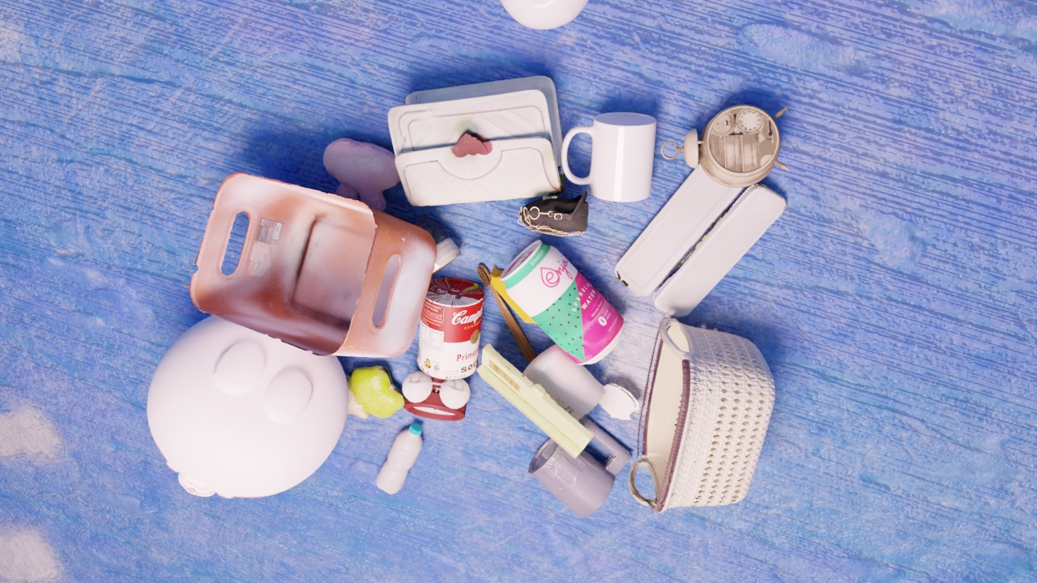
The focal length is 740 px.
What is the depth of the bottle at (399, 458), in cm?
118.1
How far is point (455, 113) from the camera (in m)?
0.86
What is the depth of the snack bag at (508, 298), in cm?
102.9
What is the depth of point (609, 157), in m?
0.86
